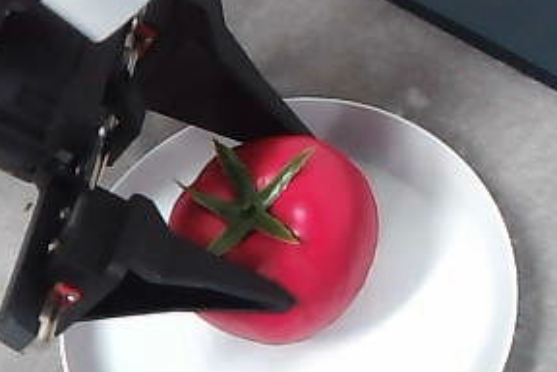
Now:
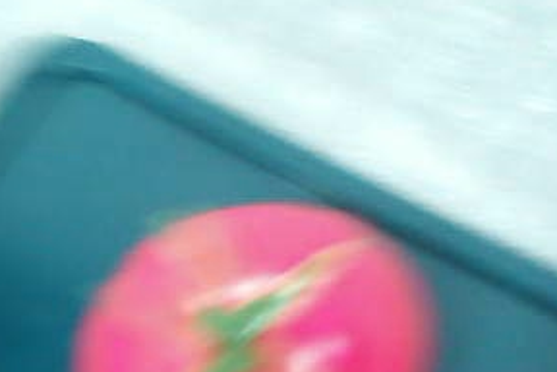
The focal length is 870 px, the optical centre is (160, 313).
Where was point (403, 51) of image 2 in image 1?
out of view
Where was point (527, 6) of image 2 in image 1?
out of view
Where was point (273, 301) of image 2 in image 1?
out of view
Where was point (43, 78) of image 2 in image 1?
out of view
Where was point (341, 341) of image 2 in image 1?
out of view
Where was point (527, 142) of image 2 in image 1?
out of view
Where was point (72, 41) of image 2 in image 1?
out of view
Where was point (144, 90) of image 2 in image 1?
out of view
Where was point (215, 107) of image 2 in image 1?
out of view
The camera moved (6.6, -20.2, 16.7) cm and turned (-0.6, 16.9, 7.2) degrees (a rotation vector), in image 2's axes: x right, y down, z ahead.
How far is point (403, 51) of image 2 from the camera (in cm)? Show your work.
Match in image 1: out of view, so can't triangulate
Depth: about 28.6 cm
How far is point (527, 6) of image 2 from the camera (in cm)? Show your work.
Match in image 1: out of view, so can't triangulate
Depth: about 28.8 cm
